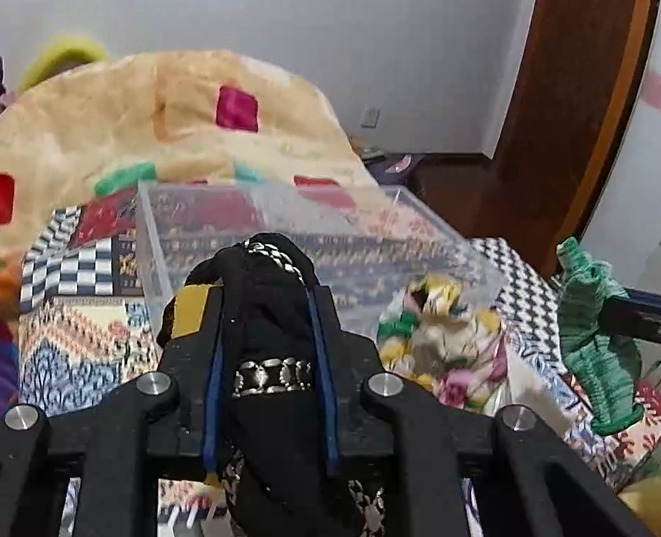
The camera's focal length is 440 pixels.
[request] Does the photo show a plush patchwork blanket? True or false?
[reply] True.
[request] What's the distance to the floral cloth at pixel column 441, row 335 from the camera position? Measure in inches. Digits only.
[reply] 9.4
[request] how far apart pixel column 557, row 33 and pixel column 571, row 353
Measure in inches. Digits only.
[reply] 87.8
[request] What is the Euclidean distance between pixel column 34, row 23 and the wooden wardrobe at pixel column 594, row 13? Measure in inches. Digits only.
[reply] 94.0
